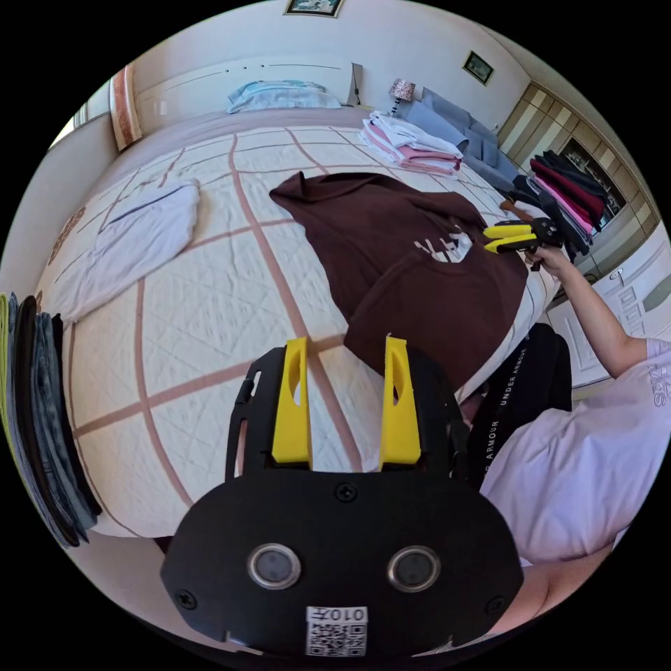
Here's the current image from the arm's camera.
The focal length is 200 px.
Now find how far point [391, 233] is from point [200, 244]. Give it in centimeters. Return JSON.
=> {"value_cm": 29.3}
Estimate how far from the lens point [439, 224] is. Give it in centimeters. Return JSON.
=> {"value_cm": 30.8}
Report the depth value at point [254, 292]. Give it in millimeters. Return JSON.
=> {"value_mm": 212}
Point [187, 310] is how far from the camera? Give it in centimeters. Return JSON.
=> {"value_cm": 19.2}
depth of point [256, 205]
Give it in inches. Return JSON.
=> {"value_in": 10.6}
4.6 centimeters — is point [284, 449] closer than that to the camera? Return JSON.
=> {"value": false}
